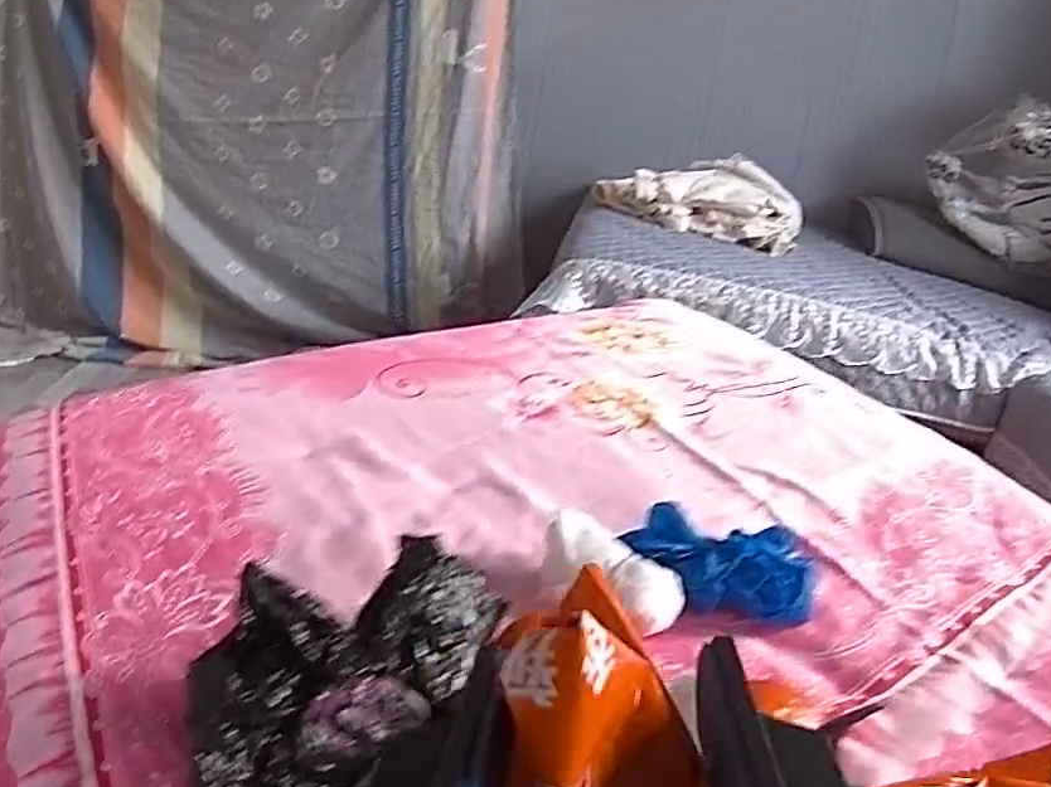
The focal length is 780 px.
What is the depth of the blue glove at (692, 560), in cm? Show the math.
Physical span ≈ 10.5 cm
Endpoints: (624, 546), (815, 586)
Apparent span = √((815 - 624)² + (586 - 546)²) = 195 px
Depth = focal length · physical span / apparent span = 780 · 10.5 / 195 = 42.0 cm
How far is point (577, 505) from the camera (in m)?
0.477
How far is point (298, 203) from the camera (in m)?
1.720
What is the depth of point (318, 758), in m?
0.246
